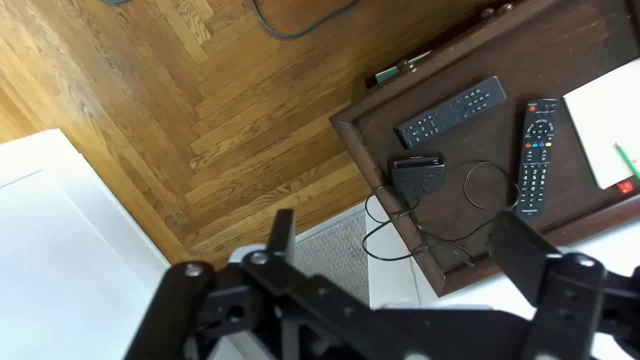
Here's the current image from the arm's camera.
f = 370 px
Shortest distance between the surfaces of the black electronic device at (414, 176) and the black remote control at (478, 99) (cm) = 1.8 cm
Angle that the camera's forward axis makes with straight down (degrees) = 23°
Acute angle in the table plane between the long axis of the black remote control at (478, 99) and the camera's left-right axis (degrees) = 33°
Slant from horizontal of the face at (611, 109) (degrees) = 1°
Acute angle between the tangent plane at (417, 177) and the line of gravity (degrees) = 89°
